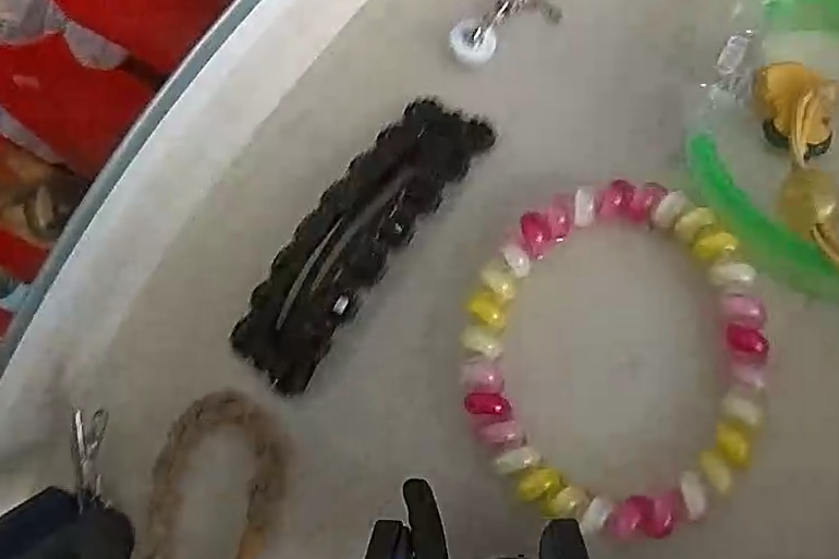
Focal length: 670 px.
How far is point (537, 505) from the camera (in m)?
0.129
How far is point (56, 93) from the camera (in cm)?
32.5
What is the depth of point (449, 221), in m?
0.150
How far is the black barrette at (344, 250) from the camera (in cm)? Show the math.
Physical size ≈ 7.7 cm
Edge pixels: (256, 366), (451, 111)
Size in the image = √((451 − 256)² + (366 − 111)²) = 321 px
Depth = focal length × physical size / size in the image = 670 × 7.7 / 321 = 16.1 cm
